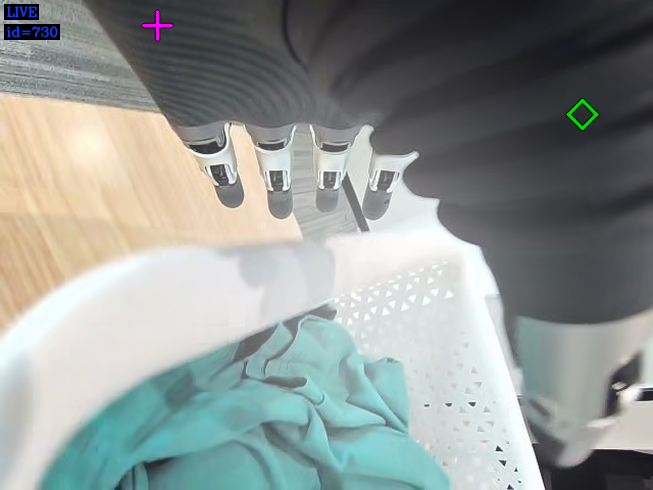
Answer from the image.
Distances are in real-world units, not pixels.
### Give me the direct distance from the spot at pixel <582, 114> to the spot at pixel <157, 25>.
about 2.7 in

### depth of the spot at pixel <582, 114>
about 1.7 in

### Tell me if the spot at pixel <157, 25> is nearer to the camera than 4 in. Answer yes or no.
yes

